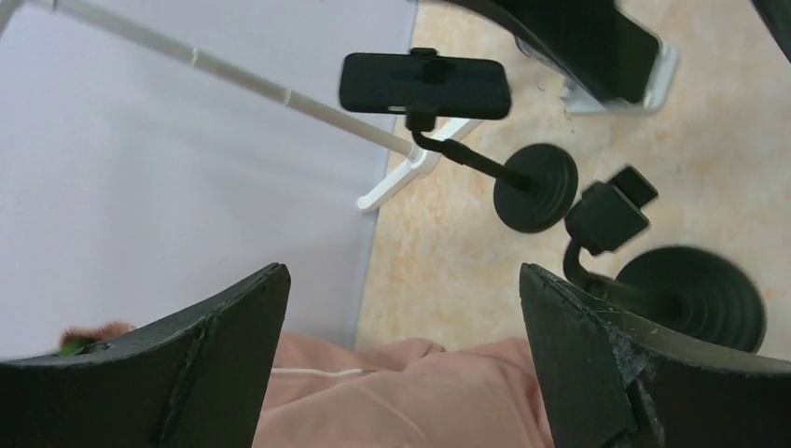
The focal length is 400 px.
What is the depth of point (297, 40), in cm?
73.5
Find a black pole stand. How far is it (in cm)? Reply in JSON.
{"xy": [679, 285], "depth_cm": 34.2}
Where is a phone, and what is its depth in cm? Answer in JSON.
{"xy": [391, 83], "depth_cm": 34.6}
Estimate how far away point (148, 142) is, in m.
0.600
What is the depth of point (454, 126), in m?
0.615
